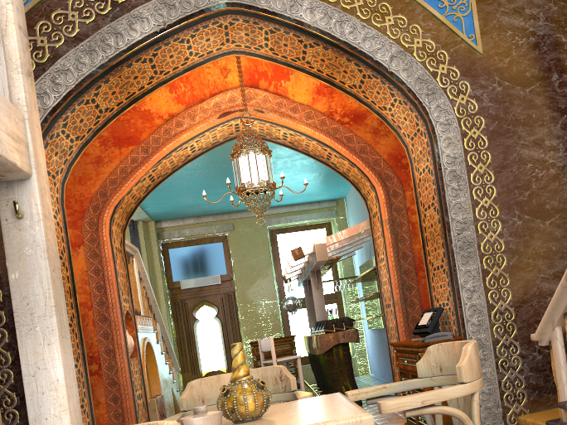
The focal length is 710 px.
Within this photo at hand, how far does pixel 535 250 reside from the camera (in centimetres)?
668

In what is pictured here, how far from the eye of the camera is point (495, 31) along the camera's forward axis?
7.04m

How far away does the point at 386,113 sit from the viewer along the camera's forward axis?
305 inches

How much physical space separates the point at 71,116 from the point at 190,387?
376 cm

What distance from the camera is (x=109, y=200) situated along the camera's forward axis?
385 inches

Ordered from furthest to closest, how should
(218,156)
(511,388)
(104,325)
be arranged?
(218,156)
(104,325)
(511,388)

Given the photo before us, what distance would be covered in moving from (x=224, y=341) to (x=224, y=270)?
1.72 m

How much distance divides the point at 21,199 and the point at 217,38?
358 centimetres

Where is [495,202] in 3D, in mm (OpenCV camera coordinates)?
(2052, -119, 6749)

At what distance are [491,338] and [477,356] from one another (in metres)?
3.61

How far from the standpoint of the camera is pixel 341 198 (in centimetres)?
1780

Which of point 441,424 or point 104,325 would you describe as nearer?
point 441,424

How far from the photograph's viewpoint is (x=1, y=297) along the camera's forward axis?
21.2ft

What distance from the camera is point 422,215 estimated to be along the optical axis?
7621mm

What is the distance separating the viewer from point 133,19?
6.81m

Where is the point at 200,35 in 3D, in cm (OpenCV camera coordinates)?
(-78, -167, 733)

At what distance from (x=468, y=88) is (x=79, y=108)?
361 cm

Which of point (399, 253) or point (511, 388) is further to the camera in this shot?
point (399, 253)

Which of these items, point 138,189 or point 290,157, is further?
point 290,157

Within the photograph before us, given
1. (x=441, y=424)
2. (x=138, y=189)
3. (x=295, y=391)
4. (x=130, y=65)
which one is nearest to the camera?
(x=441, y=424)

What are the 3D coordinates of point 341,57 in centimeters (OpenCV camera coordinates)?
(57, -151, 722)

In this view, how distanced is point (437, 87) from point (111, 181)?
483 cm

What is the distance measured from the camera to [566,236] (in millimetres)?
6712
